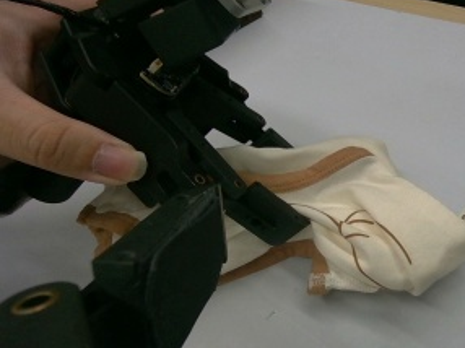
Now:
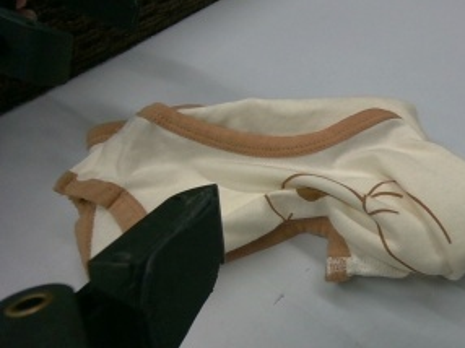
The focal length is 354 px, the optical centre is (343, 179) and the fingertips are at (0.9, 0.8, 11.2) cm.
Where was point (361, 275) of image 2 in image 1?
[338, 289]
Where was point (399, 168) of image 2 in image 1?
[370, 199]
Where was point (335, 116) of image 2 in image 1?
[316, 156]
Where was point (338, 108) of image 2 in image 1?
[319, 149]
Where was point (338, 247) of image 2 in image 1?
[320, 265]
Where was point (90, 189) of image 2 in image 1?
[107, 220]
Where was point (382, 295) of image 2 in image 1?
[357, 309]
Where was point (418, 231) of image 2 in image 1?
[385, 253]
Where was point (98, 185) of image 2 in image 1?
[115, 216]
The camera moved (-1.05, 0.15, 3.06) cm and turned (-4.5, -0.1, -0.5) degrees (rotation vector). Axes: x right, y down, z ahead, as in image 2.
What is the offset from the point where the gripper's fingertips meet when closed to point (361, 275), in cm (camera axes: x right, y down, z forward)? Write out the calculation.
Match in image 1: (338, 289)
Lens distortion: small
Without the rotation = (338, 289) rotated by (4.5, 0.1, 0.5) degrees = (338, 259)
Shift in x = 338 - 361 = -23 px
Pixels from centre = 338 - 343 = -5 px
Depth = (focal length * move right - pixels from centre * move ahead) / shift = (354 * (-1.05) - (-5) * 3.06) / (-23) = (-371.7 - (-15.3)) / (-23) = -356.4 / (-23) = 15.5 cm
Right of the camera = (x - centre x) * depth / focal length = (361 - 343) * 15.5 / 354 = 0.8 cm
Down from the camera = (y - centre y) * depth / focal length = (275 - 179) * 15.5 / 354 = 4.2 cm
Offset = (right, down, depth) - fingertips = (0.8, 4.2, 15.5) - (0.9, 0.8, 11.2) = (-0.1, 3.4, 4.3) cm
Would closing now pinch that exact spot? no
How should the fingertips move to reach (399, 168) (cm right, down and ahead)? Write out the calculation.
Match in image 1: (370, 199)
Lens distortion: small
Without the rotation = (370, 199) rotated by (4.5, 0.1, 0.5) degrees = (371, 171)
Shift in x = 371 - 399 = -28 px
Pixels from centre = 371 - 343 = 28 px
Depth = (focal length * move right - pixels from centre * move ahead) / shift = (354 * (-1.05) - 28 * 3.06) / (-28) = (-371.7 - 85.68) / (-28) = -457.38 / (-28) = 16.3 cm
Right of the camera = (x - centre x) * depth / focal length = (399 - 343) * 16.3 / 354 = 2.6 cm
Down from the camera = (y - centre y) * depth / focal length = (168 - 179) * 16.3 / 354 = -0.5 cm
Offset = (right, down, depth) - fingertips = (2.6, -0.5, 16.3) - (0.9, 0.8, 11.2) = (1.7, -1.3, 5.1) cm
Would closing now pinch that exact spot? no
